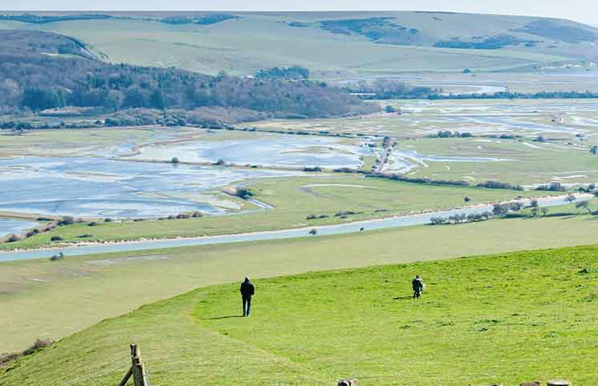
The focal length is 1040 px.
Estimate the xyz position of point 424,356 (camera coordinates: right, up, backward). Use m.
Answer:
(3.56, -4.63, -29.01)

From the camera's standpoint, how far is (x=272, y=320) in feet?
131

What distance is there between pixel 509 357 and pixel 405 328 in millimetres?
7860

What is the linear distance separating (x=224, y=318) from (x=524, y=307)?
11780 mm

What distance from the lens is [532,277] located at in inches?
1818

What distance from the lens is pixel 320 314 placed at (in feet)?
134

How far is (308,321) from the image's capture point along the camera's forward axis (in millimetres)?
39091

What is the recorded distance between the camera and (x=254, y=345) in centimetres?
3316

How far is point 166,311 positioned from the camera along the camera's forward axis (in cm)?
4433

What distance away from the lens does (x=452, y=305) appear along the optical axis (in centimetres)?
4096

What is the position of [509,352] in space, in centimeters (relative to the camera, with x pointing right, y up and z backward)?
(587, -444, -2842)

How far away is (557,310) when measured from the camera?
120 ft

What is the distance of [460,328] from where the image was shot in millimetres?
33980

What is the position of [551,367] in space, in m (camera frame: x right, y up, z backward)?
(6.26, -4.31, -25.22)
